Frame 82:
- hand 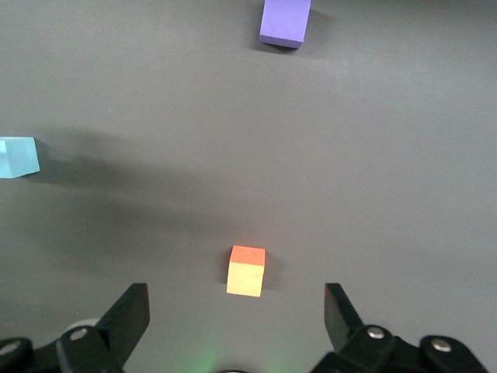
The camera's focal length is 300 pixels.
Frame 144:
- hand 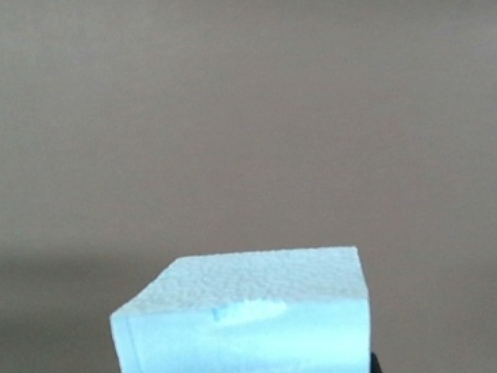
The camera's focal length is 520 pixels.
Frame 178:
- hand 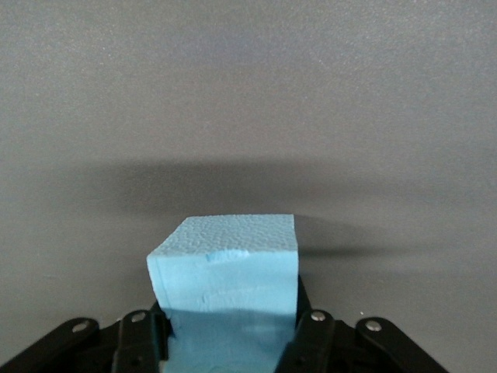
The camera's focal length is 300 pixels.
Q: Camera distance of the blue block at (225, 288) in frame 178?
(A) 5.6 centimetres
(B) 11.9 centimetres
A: B
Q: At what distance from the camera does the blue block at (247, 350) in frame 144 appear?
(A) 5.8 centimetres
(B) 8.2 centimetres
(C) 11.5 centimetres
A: C
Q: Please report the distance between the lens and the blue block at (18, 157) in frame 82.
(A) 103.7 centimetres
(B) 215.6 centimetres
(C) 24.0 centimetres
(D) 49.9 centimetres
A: D
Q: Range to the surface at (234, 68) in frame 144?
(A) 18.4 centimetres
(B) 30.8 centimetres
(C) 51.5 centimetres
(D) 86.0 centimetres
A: C
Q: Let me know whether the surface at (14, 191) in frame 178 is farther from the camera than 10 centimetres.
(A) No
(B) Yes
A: B
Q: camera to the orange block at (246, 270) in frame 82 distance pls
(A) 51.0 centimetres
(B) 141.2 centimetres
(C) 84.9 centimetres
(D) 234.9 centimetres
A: A
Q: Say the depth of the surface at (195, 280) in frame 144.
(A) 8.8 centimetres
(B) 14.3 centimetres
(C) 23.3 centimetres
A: B
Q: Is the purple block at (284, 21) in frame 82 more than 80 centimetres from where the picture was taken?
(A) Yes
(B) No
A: B
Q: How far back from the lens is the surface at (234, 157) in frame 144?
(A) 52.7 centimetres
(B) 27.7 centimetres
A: A
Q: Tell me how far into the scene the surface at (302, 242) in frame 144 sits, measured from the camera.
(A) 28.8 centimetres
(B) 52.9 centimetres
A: B
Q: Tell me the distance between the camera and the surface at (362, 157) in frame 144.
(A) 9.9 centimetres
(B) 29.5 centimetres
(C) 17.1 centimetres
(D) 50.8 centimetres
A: D
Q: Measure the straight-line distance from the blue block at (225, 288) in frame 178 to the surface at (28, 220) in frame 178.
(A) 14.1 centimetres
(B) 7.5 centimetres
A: A
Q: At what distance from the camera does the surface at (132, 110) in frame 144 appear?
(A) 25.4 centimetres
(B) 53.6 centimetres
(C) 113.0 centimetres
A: B
